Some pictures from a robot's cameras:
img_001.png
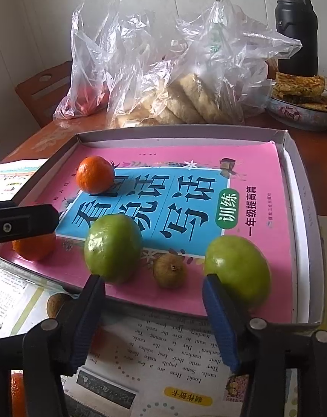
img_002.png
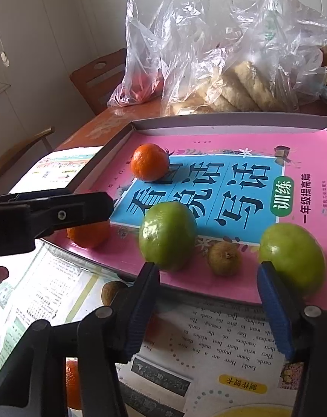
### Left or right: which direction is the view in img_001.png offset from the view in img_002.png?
right

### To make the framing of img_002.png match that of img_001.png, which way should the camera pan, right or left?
right

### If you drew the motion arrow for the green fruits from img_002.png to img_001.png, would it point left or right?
left

